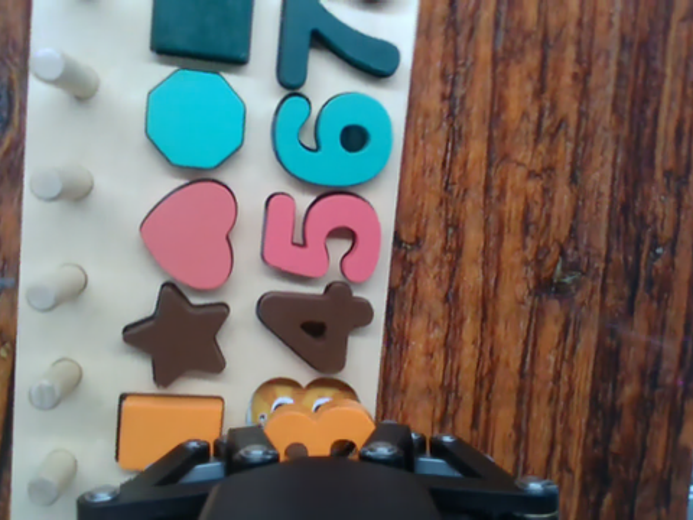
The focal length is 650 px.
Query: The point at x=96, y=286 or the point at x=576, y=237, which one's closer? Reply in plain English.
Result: Between the point at x=96, y=286 and the point at x=576, y=237, the nearer to the camera turns out to be the point at x=96, y=286.
